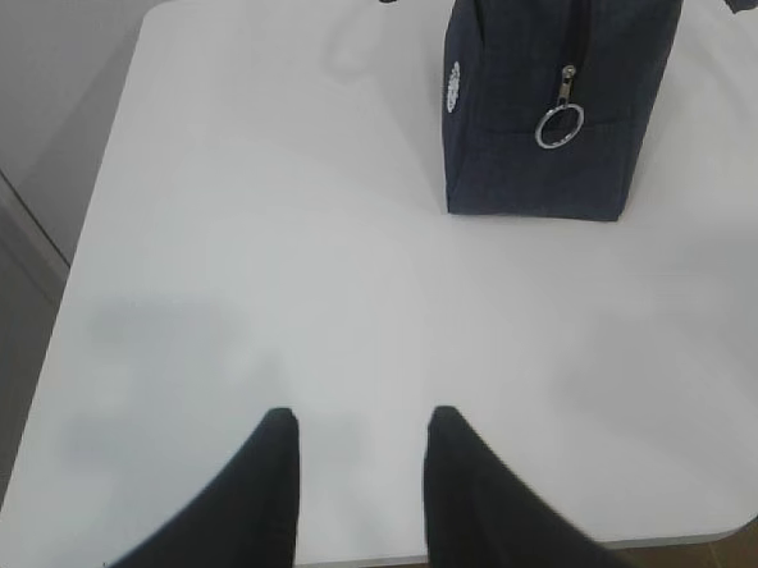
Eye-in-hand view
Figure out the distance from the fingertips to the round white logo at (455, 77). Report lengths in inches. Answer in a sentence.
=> The gap from the gripper tips to the round white logo at (455, 77) is around 15.0 inches.
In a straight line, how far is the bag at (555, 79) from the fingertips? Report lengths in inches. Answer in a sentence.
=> The separation between the fingertips and the bag at (555, 79) measures 12.3 inches.
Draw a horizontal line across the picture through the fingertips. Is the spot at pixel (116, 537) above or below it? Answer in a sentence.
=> In the picture, the spot at pixel (116, 537) is below the fingertips.
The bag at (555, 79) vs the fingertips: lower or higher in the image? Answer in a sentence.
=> In the image, the bag at (555, 79) appears higher than the fingertips.
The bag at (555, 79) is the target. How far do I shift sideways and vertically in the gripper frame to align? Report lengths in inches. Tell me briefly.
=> It's 4.5 inches to the right and 2.2 inches up.
